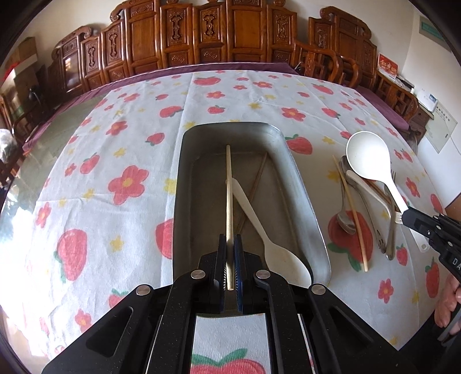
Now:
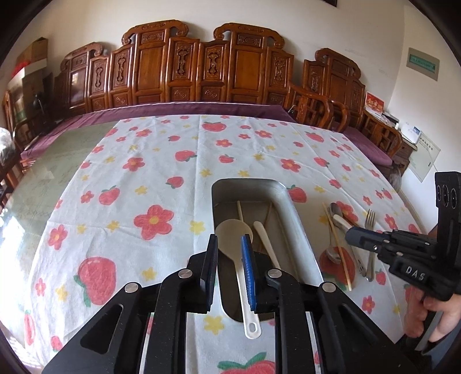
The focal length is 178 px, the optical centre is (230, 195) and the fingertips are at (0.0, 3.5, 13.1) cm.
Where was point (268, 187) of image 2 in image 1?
[259, 132]
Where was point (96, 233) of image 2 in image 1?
[74, 204]
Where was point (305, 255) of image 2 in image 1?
[306, 219]
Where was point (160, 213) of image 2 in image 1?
[134, 173]
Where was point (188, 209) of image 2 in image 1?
[164, 165]
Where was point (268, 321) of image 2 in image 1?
[252, 315]
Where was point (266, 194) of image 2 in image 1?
[258, 141]
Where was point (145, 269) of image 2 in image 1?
[113, 238]
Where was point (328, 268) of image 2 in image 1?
[339, 238]
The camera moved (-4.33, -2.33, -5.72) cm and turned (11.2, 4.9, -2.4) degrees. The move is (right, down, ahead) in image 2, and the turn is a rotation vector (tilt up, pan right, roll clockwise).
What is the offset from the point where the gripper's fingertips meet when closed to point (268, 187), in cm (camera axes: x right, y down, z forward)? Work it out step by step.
In image 1: (259, 132)
Lens distortion: small
Corrected for the turn = (259, 132) rotated by (-11.2, -4.9, 2.4) degrees = (244, 170)
Shift in x = 244 - 268 = -24 px
Pixels from centre = 244 - 230 = 14 px
Depth = (focal length · move right - pixels from centre · move ahead) / shift = (178 · (-4.33) - 14 · (-5.72)) / (-24) = (-770.74 - (-80.08)) / (-24) = -690.66 / (-24) = 28.8 cm
Right of the camera ≈ 6.3 cm
Down from the camera ≈ -1.4 cm
Offset = (right, down, depth) - fingertips = (6.3, -1.4, 28.8) - (0.0, 3.5, 13.1) = (6.3, -4.9, 15.7) cm
Would the fingertips close on that exact spot? no
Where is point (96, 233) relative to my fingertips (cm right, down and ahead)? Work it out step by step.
In image 1: (74, 204)
Lens distortion: too large to triangulate
Estimated depth ≈ 23.3 cm
Right of the camera ≈ -22.6 cm
Down from the camera ≈ 6.4 cm
Offset = (right, down, depth) - fingertips = (-22.6, 6.4, 23.3) - (0.0, 3.5, 13.1) = (-22.6, 2.9, 10.2) cm
Would the fingertips close on that exact spot? no
